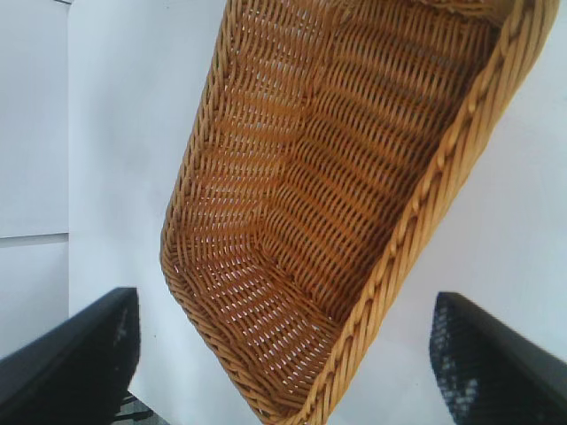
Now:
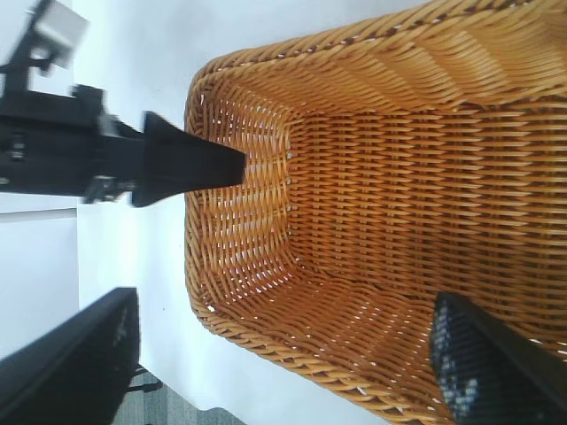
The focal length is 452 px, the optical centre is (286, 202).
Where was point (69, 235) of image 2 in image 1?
[60, 262]
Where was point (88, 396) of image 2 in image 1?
on the gripper
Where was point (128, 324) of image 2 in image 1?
on the gripper
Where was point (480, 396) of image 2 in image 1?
on the gripper
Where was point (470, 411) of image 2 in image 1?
on the gripper
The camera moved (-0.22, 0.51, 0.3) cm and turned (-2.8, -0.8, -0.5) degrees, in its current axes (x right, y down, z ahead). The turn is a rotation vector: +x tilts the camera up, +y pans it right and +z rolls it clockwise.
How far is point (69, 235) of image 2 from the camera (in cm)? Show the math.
Same point in image 1: (60, 262)
Lens distortion: small
Corrected for the turn = (60, 262) rotated by (2.8, 0.8, 0.5) degrees = (69, 237)
Disparity in y = 237 - 235 = 2 px, too small to triangulate
Depth by eye ≈ 77.7 cm
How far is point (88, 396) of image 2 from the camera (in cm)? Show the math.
Same point in image 1: it moves with the camera, so can't triangulate
Depth by eye ≈ 9.3 cm
